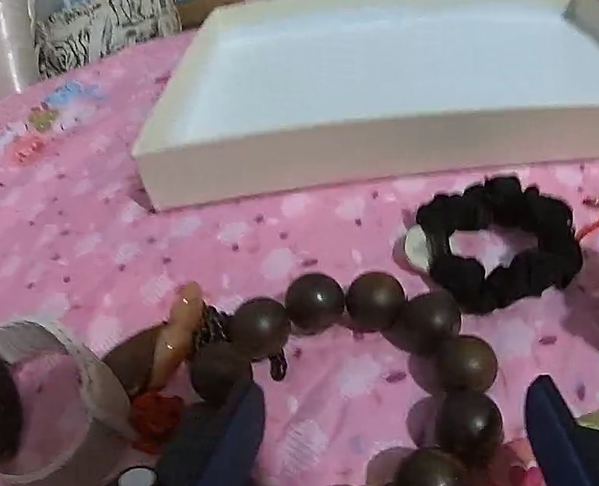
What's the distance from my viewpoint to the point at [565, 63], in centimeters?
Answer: The depth is 31.6 cm.
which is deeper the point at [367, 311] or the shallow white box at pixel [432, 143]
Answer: My answer is the shallow white box at pixel [432, 143].
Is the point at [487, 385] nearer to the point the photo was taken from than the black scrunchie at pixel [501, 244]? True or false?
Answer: True
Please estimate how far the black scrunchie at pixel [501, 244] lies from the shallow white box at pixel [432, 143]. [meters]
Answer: roughly 0.056 m
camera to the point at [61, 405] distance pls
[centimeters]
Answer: 14.8 cm.
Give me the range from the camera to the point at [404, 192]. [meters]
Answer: Approximately 0.205 m.
